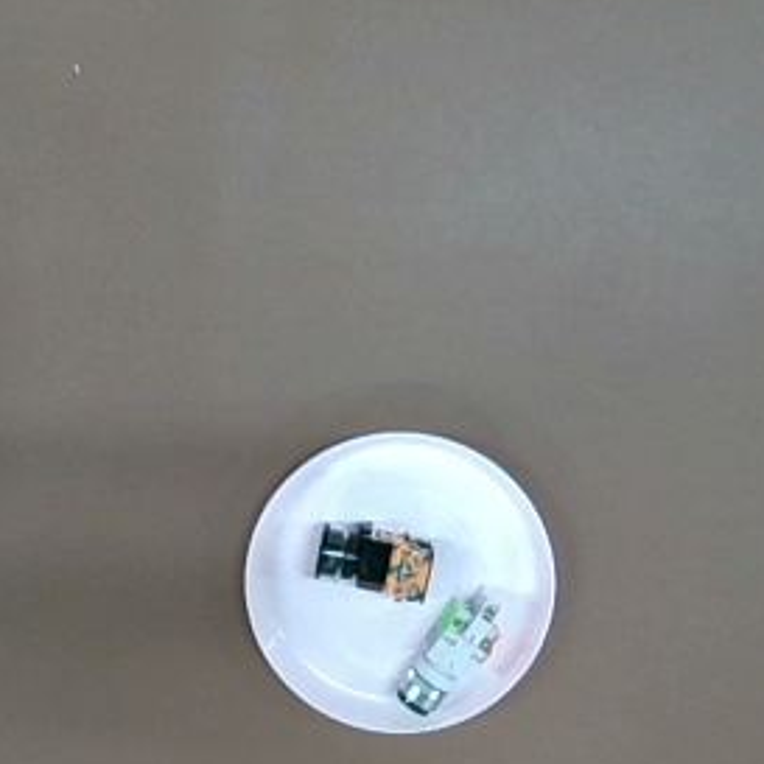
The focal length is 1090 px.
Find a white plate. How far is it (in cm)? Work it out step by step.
Pixel: (337, 639)
Edges: (244, 583), (552, 583)
Size in the image = 552 − 244 = 308 px
True size ≈ 18.5 cm
Depth = focal length × true size ÷ size in the image = 1090 × 18.5 ÷ 308 = 65.5 cm
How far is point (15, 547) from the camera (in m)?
0.67
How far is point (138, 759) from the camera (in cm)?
68.5
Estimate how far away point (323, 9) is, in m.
0.62
